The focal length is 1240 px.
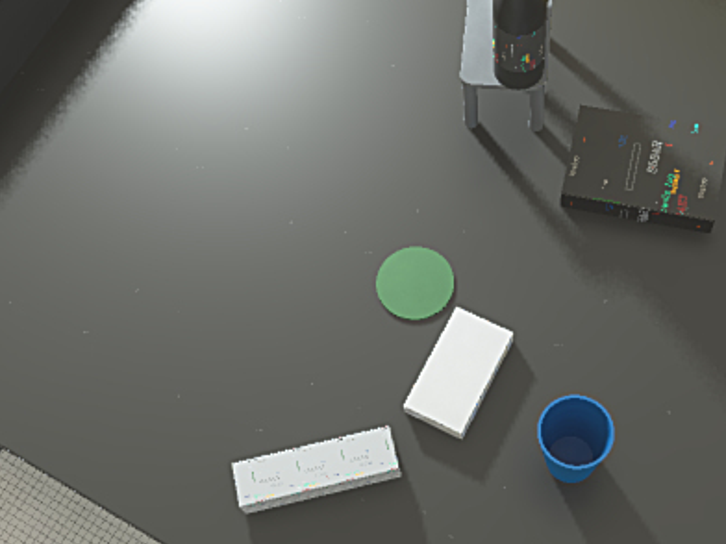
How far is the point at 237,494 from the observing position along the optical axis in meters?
1.395

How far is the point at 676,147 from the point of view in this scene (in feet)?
4.944

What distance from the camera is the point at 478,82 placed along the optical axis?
1.475 metres

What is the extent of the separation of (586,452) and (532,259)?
9.69 inches

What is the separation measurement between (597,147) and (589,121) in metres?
0.037

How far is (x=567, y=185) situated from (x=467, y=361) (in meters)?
0.251

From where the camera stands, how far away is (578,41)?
1.620m

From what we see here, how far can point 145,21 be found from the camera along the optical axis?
1703 mm

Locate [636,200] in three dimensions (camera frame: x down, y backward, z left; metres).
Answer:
(-0.085, -1.485, -0.327)

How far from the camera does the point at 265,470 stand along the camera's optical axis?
55.19 inches

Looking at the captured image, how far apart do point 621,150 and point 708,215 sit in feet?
0.433

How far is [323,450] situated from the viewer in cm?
140.4

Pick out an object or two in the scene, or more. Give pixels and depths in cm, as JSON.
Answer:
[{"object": "book", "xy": [645, 169], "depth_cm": 150.0}, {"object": "box", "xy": [458, 372], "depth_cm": 143.7}, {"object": "coaster", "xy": [415, 284], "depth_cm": 150.7}, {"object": "cup", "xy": [575, 437], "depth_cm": 141.4}]

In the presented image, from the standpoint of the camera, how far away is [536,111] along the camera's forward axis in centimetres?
153.0

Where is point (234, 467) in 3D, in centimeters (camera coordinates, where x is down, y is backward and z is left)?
(22.1, -140.7, 14.5)
